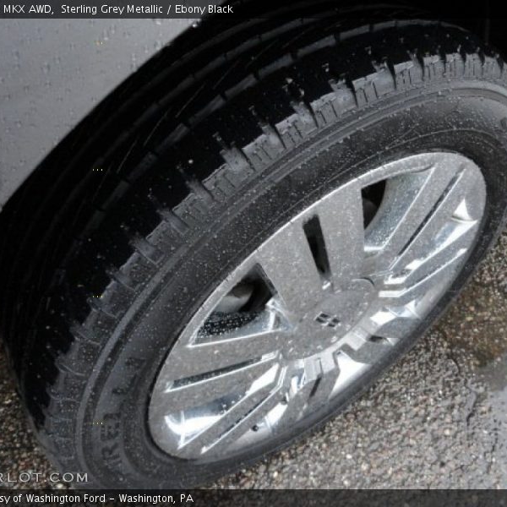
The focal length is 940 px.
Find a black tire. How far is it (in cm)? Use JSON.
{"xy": [228, 211], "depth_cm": 104.6}
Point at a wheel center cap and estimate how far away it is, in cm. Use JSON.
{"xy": [330, 319], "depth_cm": 125.0}
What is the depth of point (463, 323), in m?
1.605
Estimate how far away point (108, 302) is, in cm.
106.1
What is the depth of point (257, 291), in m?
1.224
